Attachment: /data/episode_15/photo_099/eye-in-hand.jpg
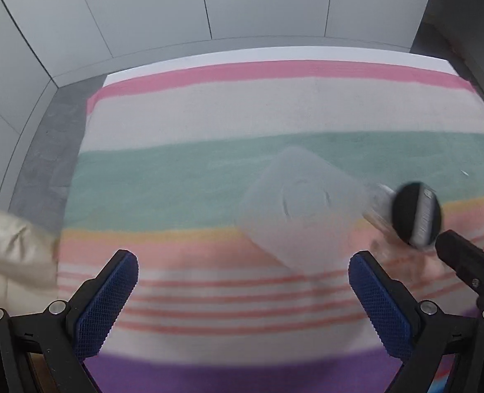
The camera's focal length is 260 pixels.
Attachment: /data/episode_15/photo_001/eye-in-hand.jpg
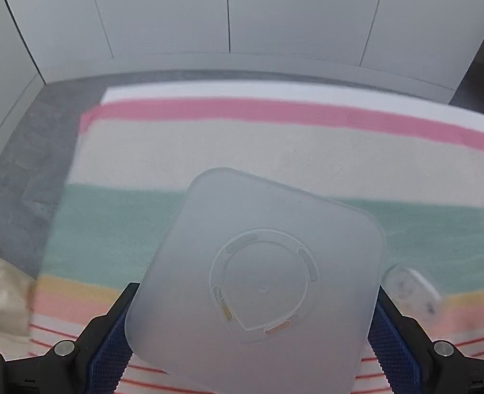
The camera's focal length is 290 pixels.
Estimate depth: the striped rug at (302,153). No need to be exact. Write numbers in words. eleven inches
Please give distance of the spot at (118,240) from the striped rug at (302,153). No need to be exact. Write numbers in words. seven inches
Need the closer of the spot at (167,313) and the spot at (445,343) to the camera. the spot at (445,343)
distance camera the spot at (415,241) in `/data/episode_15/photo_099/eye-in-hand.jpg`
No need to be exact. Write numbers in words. five inches
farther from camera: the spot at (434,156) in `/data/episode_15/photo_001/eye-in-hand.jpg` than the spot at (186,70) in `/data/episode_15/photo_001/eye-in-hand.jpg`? no
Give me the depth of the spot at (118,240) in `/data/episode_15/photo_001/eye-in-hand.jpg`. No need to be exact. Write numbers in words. nine inches
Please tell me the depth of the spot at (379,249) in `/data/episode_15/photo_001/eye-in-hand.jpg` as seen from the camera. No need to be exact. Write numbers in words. four inches
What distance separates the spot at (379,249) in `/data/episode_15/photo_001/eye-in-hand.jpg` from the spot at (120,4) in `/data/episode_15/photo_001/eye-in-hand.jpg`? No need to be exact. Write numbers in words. forty-three inches
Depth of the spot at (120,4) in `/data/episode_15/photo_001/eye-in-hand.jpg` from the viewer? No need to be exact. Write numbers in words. thirty-two inches
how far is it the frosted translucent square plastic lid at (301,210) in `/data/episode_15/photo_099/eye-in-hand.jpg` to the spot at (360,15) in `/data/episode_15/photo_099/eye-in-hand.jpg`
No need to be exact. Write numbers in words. thirty-nine inches
